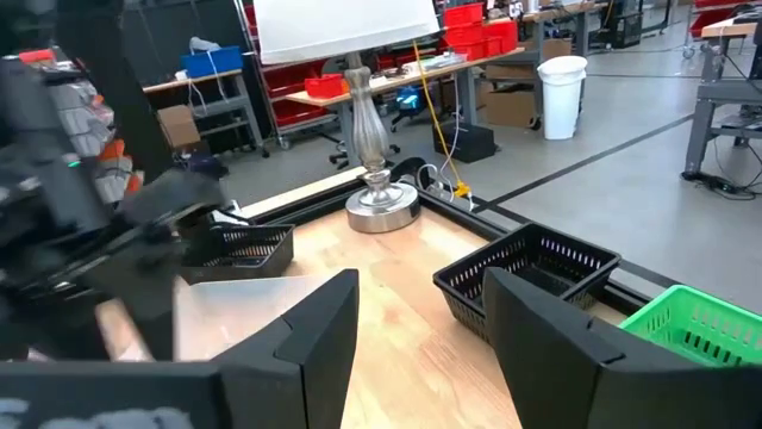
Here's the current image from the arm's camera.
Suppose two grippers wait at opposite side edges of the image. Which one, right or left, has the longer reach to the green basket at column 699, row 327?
left
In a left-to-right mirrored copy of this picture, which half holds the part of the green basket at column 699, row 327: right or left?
left
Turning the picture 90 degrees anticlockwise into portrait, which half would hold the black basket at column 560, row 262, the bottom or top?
top
